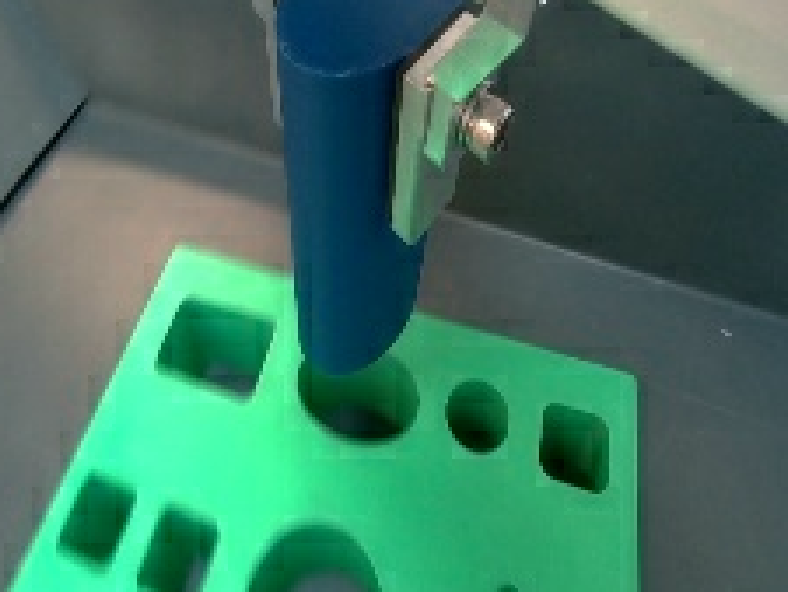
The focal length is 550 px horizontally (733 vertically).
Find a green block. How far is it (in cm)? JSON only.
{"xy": [492, 485], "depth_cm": 22.0}
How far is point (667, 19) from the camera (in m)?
0.068
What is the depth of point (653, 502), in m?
0.258
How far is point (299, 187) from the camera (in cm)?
13.4
